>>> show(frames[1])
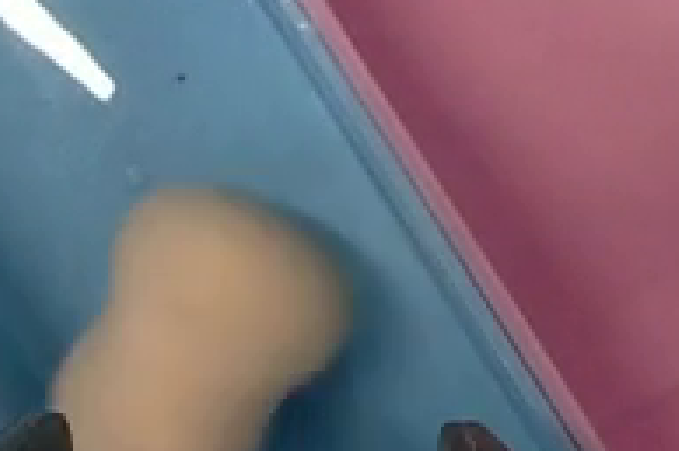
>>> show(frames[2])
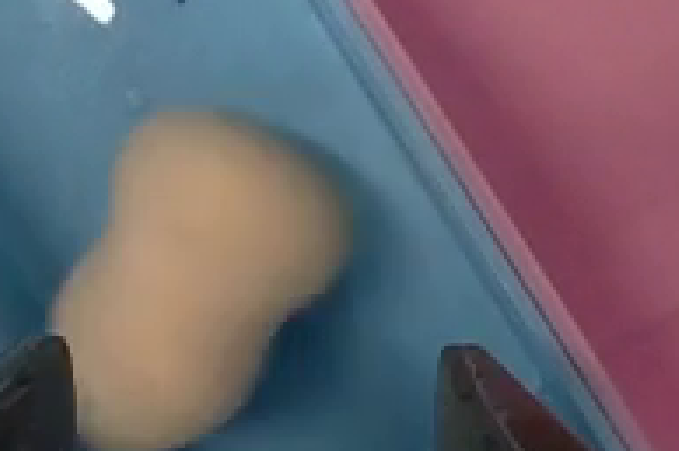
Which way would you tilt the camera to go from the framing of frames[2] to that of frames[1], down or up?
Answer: Up.
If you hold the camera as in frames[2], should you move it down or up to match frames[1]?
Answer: Up.
